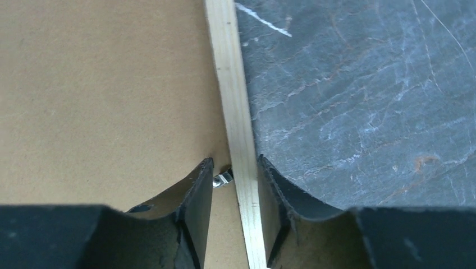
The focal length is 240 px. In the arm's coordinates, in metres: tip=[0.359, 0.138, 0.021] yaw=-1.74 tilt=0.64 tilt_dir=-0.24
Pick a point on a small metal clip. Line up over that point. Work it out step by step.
Small metal clip: pixel (223, 177)
Where the gripper would land: (233, 157)
Gap right in the picture: about -0.007 m
Gap up in the picture: about -0.013 m
Picture right, in the arm's axes = (cos(yaw), sin(yaw)) = (cos(-1.74), sin(-1.74)) = (-0.168, -0.986)
Picture up, in the arm's axes = (-sin(yaw), cos(yaw)) = (0.986, -0.168)
Move = gap right * picture right + gap up * picture up = -0.007 * (-0.168, -0.986) + (-0.013) * (0.986, -0.168) = (-0.012, 0.009) m
Target = tip + move = (0.359, 0.138) + (-0.012, 0.009) = (0.347, 0.147) m
Distance to move = sqrt((-0.012)^2 + 0.009^2) = 0.015 m
Lined up before moving (within 0.02 m)? 0.015 < 0.02, so yes
